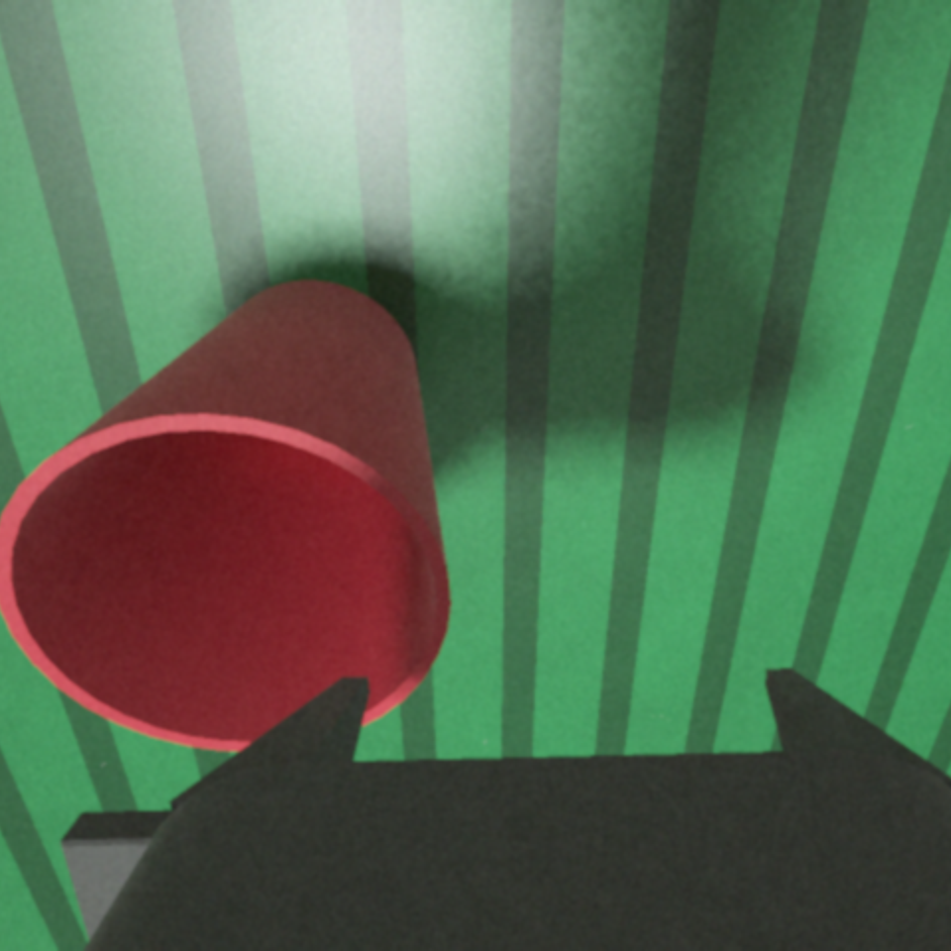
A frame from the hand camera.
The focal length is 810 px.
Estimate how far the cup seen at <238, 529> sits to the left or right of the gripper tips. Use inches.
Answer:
3.6 inches to the left
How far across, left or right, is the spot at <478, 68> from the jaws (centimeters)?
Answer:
2.3 centimeters to the left
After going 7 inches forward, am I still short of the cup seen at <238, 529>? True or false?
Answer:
false
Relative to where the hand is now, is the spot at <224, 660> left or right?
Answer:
left
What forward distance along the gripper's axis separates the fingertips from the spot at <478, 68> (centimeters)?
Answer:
about 11.3 centimeters
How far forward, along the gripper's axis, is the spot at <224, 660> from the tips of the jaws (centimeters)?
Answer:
about 3.8 centimeters
